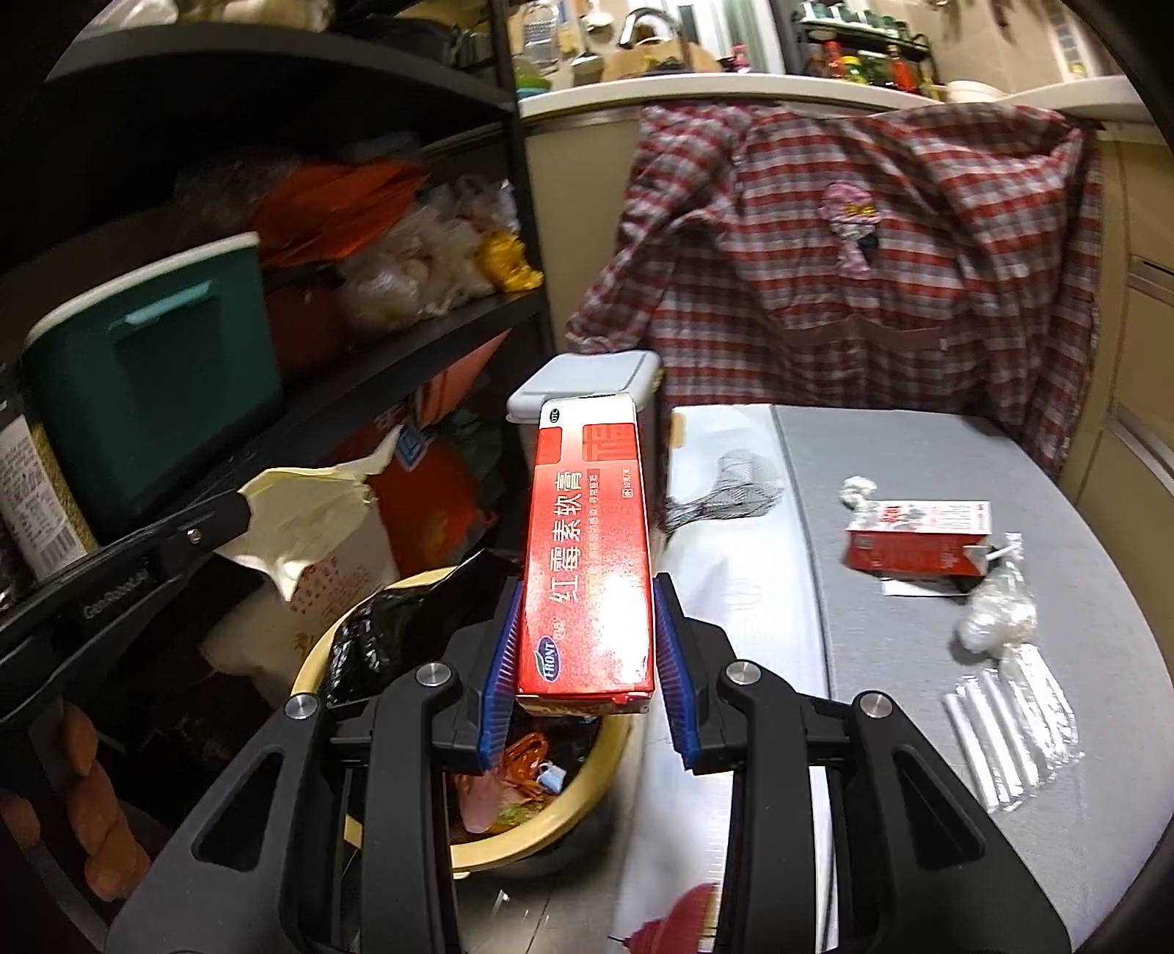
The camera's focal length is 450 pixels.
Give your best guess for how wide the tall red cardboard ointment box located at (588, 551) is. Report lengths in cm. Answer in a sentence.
The tall red cardboard ointment box located at (588, 551) is roughly 3.3 cm across.

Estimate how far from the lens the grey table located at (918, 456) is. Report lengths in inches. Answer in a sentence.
The grey table located at (918, 456) sits 17.0 in from the camera.

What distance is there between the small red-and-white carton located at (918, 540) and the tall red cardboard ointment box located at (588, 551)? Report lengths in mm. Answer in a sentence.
From the small red-and-white carton located at (918, 540) to the tall red cardboard ointment box located at (588, 551) it is 282 mm.

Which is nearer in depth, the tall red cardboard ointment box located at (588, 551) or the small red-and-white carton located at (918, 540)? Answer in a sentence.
Weighing the tall red cardboard ointment box located at (588, 551) against the small red-and-white carton located at (918, 540) for camera distance, the nearer is the tall red cardboard ointment box.

